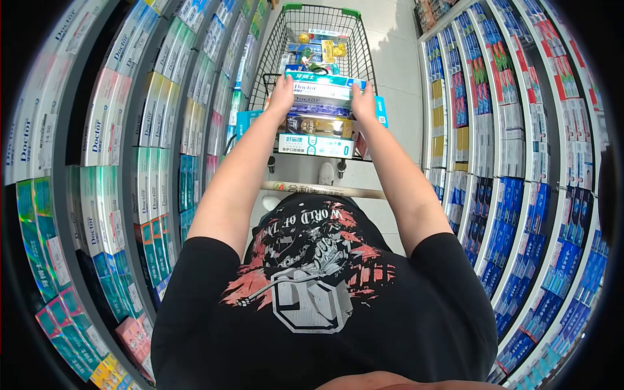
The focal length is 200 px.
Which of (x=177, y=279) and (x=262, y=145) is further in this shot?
(x=262, y=145)

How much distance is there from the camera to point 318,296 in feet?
0.767

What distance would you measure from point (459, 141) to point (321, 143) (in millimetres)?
1157

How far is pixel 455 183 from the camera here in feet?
3.695

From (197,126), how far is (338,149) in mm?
643

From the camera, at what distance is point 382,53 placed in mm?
1371

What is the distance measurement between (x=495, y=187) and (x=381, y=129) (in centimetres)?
92.0

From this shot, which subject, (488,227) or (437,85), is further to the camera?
(437,85)

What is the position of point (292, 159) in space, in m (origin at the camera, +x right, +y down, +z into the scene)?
(-0.132, -0.262, 1.413)

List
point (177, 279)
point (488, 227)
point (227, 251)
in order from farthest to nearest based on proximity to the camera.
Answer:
point (488, 227), point (227, 251), point (177, 279)

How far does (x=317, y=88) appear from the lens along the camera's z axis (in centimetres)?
48.4

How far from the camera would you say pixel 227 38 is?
755 millimetres

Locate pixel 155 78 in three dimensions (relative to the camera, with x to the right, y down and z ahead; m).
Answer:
(-0.469, -0.354, 0.381)

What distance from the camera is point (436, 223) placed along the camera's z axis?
28.2cm

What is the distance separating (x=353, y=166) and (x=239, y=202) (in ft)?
3.940

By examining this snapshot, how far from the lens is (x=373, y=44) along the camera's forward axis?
1.338m

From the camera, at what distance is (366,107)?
431 mm

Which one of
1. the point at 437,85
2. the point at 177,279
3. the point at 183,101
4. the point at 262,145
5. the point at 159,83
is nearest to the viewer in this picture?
the point at 177,279

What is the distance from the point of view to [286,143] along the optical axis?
54.5 centimetres

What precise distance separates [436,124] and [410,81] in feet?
1.617

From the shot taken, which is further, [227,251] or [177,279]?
[227,251]

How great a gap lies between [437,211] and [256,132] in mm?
363

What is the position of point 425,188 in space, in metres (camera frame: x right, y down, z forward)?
(0.206, -0.014, 0.317)
